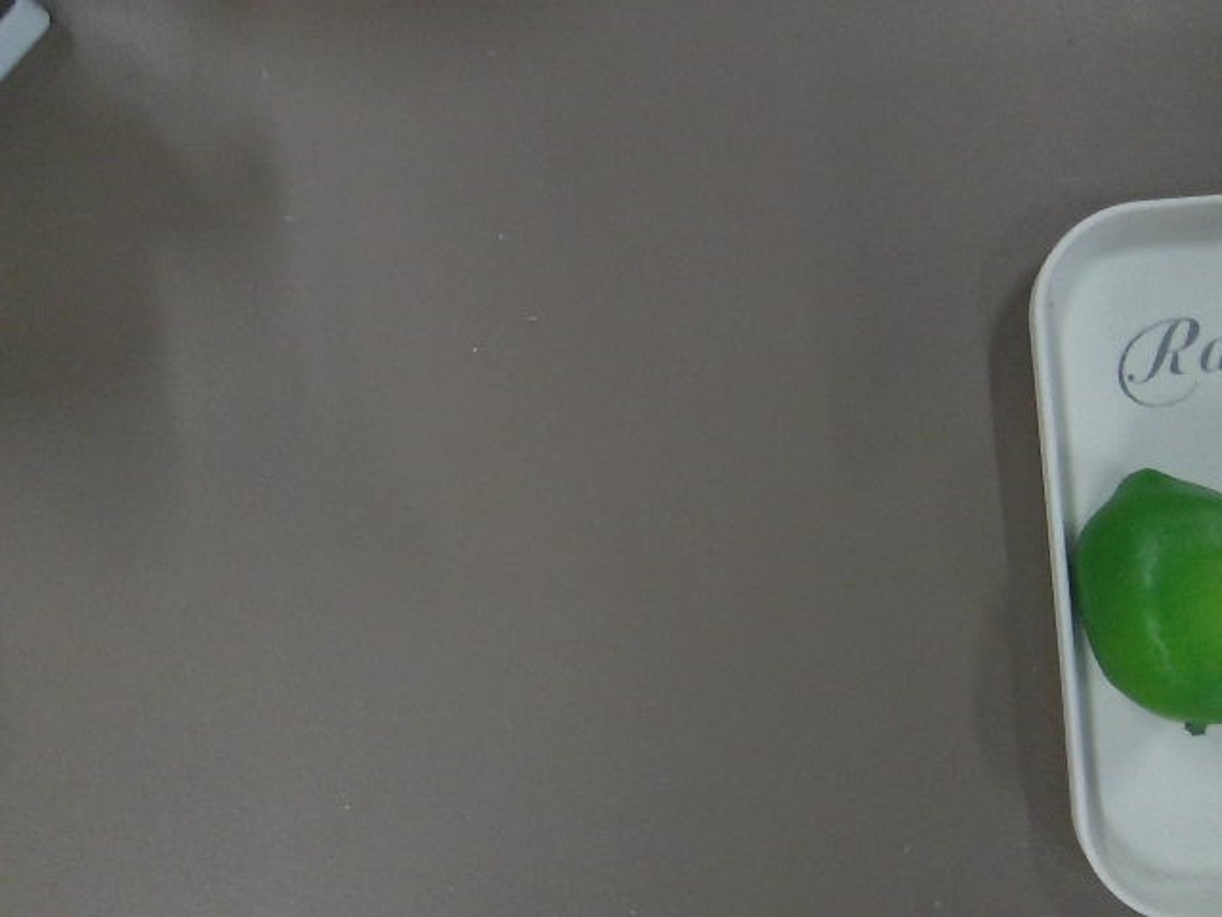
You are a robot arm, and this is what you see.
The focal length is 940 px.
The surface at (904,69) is 0 millimetres above the work surface.
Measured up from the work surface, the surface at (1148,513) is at 37 millimetres.
